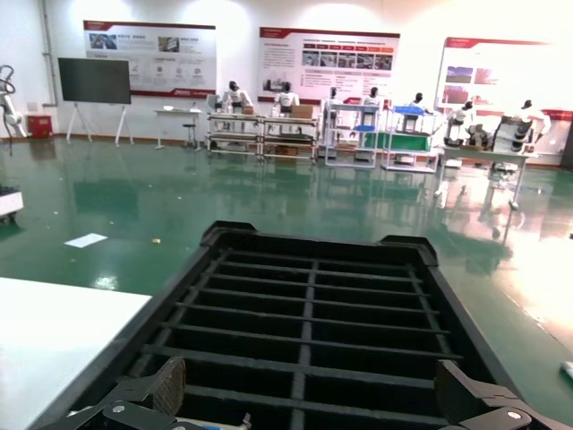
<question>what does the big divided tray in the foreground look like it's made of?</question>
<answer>black plastic</answer>
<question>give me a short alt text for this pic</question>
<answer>black divided tray in a robotics lab with a shiny green floor</answer>
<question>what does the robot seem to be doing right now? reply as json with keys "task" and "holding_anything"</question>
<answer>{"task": "positioned over a black compartment tray, maybe about to pick or place something", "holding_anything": "nothing visible"}</answer>
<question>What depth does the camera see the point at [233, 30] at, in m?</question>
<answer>It's roughly 6.36m from the lens.</answer>
